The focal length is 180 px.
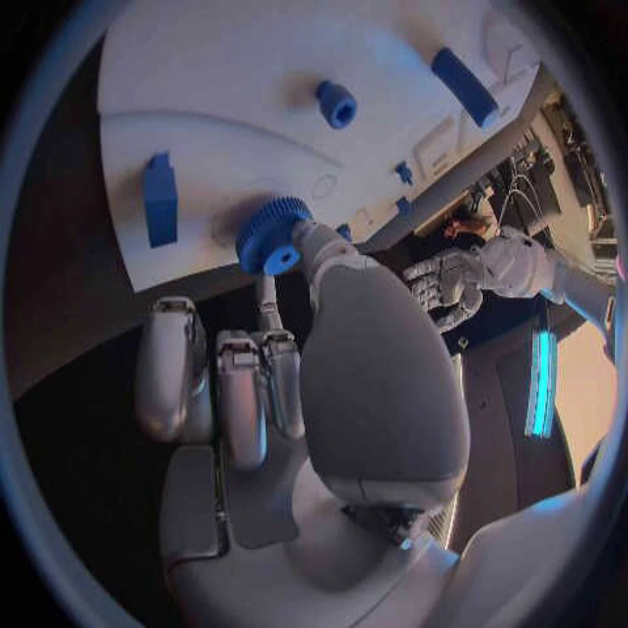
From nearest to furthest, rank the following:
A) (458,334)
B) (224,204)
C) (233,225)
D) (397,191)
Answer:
(224,204) < (233,225) < (397,191) < (458,334)

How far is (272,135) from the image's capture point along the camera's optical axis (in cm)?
7.0

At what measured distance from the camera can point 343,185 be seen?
0.466 feet

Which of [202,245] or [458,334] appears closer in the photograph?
[202,245]

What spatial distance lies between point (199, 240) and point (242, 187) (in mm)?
43

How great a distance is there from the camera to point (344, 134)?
8.8 cm

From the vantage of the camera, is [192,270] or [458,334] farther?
[458,334]

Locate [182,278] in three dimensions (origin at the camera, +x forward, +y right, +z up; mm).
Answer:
(127, -108, 24)

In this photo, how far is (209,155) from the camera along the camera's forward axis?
0.061m

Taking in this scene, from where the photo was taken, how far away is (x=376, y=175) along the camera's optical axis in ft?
0.498

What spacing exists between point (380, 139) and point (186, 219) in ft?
0.467

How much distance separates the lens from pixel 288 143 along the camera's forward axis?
7.9cm

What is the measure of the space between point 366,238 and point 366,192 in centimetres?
19.2

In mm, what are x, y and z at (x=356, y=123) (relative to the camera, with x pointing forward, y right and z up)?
(82, 29, 94)

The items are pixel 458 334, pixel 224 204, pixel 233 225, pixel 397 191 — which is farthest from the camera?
pixel 458 334

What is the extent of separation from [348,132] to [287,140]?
1.68 inches

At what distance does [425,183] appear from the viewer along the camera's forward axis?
22.6cm

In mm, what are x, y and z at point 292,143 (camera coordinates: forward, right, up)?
(80, -9, 75)

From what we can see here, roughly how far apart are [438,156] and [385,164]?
91mm

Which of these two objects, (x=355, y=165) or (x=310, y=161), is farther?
(x=355, y=165)

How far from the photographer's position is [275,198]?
0.375 feet

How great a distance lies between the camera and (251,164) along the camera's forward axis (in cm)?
8.0

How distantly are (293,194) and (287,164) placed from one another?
0.092 feet
